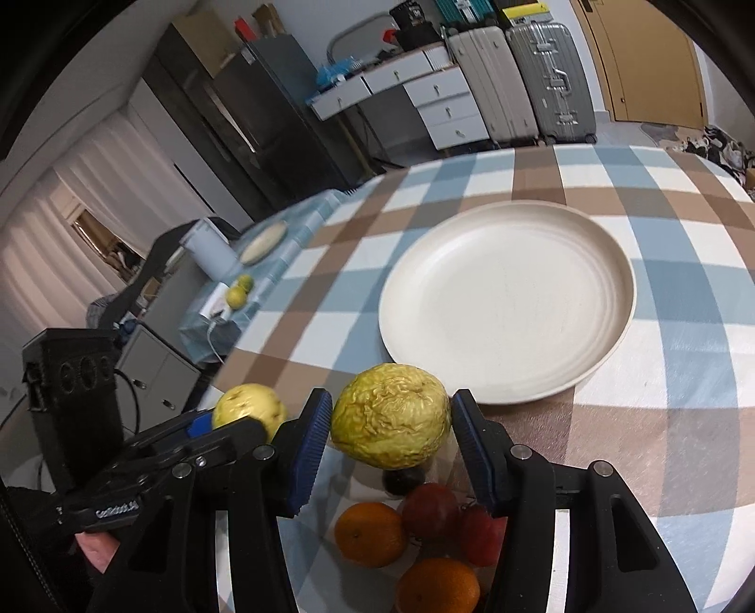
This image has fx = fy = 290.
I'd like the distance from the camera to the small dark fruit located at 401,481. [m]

It's about 0.156 m away.

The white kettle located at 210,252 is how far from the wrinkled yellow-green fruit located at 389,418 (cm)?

It comes to 115.7 cm.

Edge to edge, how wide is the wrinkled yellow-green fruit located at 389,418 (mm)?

Just about 48 mm.

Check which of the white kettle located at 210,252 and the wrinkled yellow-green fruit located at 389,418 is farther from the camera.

That would be the white kettle.

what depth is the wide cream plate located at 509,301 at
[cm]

22.0 cm or so.

